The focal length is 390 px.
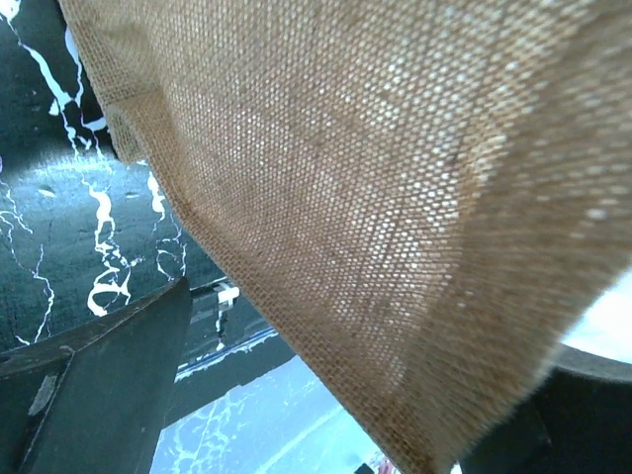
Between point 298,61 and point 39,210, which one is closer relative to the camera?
point 298,61

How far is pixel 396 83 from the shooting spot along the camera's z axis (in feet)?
0.261

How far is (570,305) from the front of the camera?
65 mm

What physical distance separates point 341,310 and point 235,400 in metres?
0.322

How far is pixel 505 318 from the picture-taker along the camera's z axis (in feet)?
0.247

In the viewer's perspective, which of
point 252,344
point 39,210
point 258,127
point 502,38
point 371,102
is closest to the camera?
point 502,38

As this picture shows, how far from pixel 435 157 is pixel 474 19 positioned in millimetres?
26

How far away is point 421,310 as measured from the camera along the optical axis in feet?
0.308

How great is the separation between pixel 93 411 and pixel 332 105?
87mm

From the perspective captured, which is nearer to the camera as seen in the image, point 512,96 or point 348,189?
point 512,96

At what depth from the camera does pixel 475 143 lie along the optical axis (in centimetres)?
7.3

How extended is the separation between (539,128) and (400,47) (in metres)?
0.031

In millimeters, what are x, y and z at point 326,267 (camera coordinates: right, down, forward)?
(3, 9, 114)

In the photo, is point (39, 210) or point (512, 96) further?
point (39, 210)

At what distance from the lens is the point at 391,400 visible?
106mm

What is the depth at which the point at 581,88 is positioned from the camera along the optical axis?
0.058 metres

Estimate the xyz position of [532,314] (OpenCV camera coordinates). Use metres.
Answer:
(0.039, 0.014, 0.070)

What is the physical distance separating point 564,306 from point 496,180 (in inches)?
0.96

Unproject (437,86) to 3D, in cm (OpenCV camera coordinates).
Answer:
(2.3, -2.9, 7.4)

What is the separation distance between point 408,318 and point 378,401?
0.091ft

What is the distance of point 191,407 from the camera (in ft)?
1.133

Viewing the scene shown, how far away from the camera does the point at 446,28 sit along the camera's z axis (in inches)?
2.70

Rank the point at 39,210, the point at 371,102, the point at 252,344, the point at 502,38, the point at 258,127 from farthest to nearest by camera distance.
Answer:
the point at 252,344, the point at 39,210, the point at 258,127, the point at 371,102, the point at 502,38
